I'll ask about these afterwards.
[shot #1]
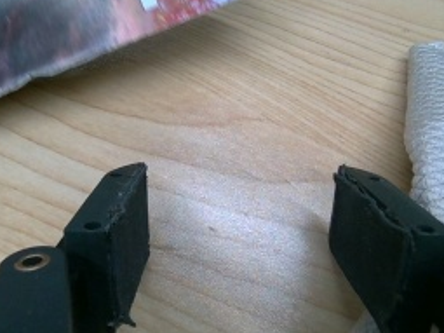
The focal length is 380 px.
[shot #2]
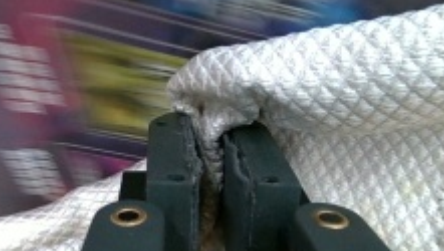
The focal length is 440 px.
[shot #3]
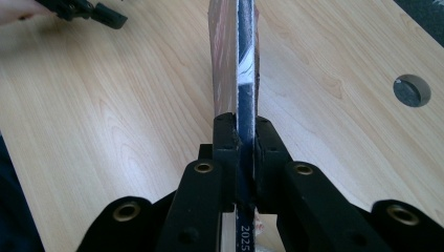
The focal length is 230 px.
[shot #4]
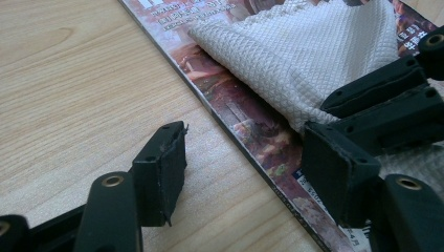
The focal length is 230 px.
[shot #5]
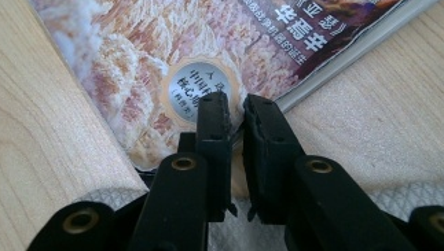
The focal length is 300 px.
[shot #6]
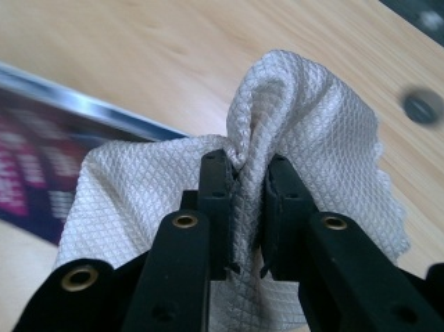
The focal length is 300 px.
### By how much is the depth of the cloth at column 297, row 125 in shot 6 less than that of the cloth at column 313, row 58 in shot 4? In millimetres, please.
22 mm

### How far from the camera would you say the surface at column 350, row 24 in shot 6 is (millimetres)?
352 mm

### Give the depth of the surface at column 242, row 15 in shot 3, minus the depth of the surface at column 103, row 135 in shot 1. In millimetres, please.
-38 mm

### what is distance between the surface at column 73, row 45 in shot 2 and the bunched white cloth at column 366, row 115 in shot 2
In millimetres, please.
78 mm

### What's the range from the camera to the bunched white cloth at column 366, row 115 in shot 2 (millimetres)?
92 mm

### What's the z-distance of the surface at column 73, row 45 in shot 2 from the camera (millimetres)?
119 mm

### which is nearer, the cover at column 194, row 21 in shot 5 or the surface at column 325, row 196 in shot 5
the surface at column 325, row 196 in shot 5

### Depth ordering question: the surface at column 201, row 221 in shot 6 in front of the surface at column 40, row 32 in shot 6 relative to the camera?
yes

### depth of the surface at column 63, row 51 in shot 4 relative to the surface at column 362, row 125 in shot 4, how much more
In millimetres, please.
54 mm

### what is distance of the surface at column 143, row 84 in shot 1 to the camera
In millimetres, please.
137 mm

